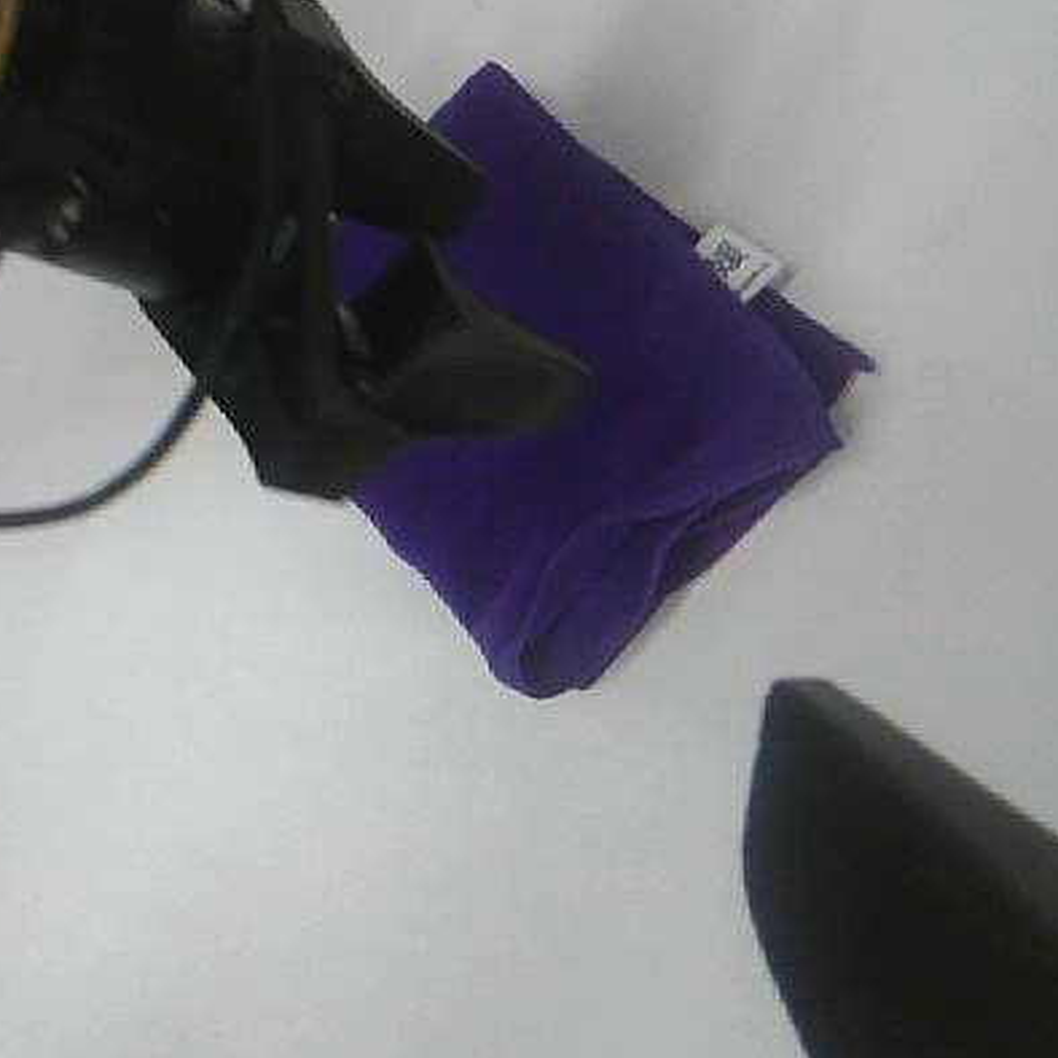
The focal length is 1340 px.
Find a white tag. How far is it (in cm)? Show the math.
Position in the image: (734, 256)
Opposite edges: (712, 230), (767, 285)
Apparent size = √((767 − 712)² + (285 − 230)²) = 78 px
Actual size ≈ 2.3 cm
Distance from the camera = focal length × actual size / apparent size = 1340 × 2.3 / 78 = 39.5 cm
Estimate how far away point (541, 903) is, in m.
0.405
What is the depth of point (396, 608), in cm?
42.5
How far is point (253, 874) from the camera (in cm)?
43.2
